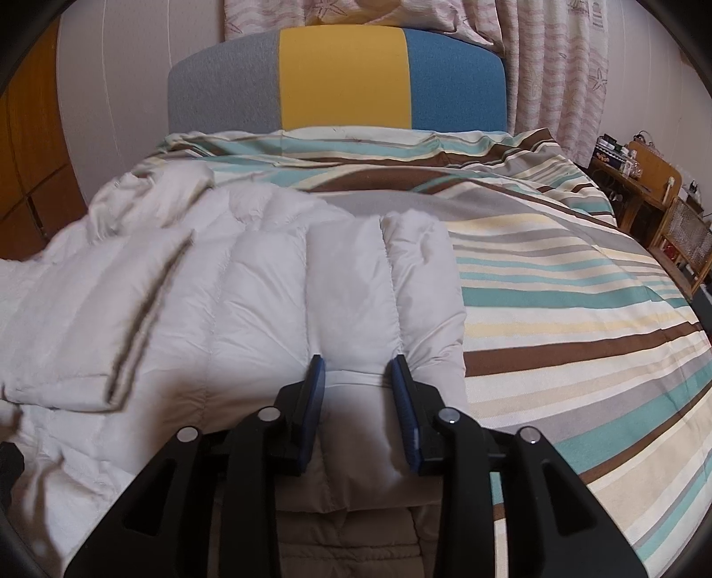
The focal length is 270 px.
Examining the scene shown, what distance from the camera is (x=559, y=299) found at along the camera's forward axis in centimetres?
17.6

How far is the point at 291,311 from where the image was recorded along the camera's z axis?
0.403 ft

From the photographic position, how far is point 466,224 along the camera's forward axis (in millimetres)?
231

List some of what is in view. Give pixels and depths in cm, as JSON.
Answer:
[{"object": "striped bed cover", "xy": [556, 289], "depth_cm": 18.2}]

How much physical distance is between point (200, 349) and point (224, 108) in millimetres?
806

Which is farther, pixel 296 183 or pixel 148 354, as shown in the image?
pixel 296 183

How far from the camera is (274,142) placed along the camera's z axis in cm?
60.7

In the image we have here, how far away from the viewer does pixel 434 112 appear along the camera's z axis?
0.663 m

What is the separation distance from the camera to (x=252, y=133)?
63.7cm

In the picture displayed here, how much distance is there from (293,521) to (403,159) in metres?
0.743

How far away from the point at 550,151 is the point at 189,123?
3.425 feet

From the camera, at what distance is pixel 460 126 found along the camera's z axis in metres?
0.696

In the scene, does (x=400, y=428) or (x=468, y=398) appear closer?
(x=400, y=428)

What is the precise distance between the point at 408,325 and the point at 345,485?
71mm

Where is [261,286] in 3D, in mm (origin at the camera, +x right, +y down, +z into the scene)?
(-45, -6, 126)

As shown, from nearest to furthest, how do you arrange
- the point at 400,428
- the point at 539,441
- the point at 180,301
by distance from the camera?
the point at 539,441 < the point at 400,428 < the point at 180,301

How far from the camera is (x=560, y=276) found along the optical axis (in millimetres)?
192

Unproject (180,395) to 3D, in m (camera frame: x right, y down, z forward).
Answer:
(-0.072, 0.039, 0.090)
